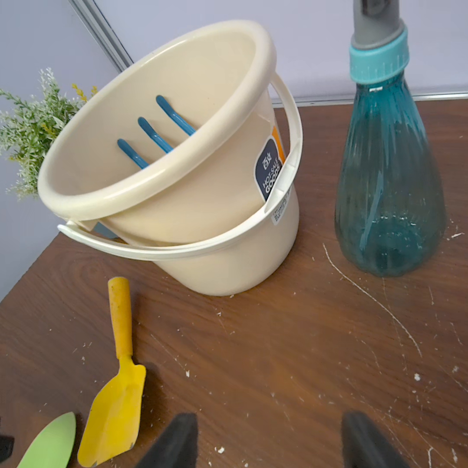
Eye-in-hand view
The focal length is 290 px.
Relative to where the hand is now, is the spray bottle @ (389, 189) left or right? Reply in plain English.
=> To grasp the spray bottle @ (389, 189), the jaws have to slide right.
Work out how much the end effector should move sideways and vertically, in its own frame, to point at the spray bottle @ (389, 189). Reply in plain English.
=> The sideways and vertical offset from the gripper's axis to the spray bottle @ (389, 189) is 0.096 m to the right and 0.036 m up.
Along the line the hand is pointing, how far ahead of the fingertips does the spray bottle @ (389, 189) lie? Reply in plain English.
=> Only counting the approach direction, the spray bottle @ (389, 189) is forward of the fingertip plane by 0.154 m.
